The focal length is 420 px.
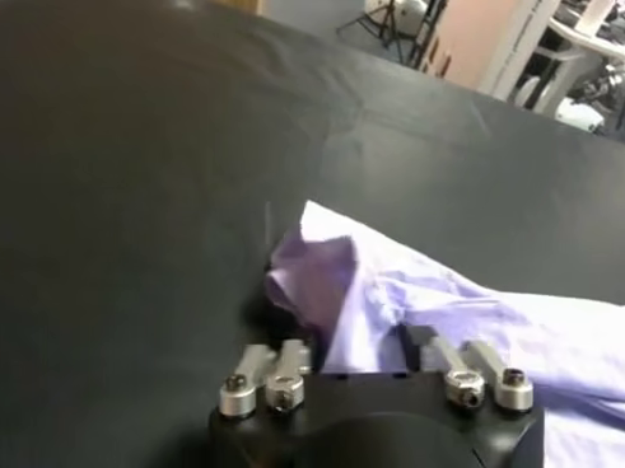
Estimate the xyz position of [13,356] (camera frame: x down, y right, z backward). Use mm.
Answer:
(54, -132, -194)

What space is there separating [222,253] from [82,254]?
75mm

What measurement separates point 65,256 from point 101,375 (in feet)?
0.246

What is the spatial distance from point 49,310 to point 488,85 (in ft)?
4.332

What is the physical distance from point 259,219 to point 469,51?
136.2 centimetres

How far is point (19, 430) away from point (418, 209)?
28.7 centimetres

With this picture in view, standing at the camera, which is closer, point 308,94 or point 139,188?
point 139,188

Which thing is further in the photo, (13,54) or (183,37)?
(183,37)

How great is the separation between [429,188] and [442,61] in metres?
1.446

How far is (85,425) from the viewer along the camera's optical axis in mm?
181

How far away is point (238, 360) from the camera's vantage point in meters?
0.218

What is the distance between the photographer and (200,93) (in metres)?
0.390

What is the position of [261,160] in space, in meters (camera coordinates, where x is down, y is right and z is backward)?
(-0.059, -0.040, -0.342)

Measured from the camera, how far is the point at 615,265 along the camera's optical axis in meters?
0.365

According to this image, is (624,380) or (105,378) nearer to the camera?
(105,378)

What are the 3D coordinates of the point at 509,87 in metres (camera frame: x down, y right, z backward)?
(-0.454, 0.610, -1.242)

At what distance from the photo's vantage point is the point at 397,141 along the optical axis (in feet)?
1.376

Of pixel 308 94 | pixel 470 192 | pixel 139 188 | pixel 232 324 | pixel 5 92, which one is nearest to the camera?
pixel 232 324

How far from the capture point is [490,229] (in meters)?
0.354

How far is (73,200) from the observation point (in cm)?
26.4

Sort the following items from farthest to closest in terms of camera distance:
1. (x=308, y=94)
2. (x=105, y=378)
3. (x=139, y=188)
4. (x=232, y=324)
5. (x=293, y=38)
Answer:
(x=293, y=38), (x=308, y=94), (x=139, y=188), (x=232, y=324), (x=105, y=378)

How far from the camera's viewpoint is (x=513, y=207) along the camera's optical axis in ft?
1.275

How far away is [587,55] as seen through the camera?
1.283 meters
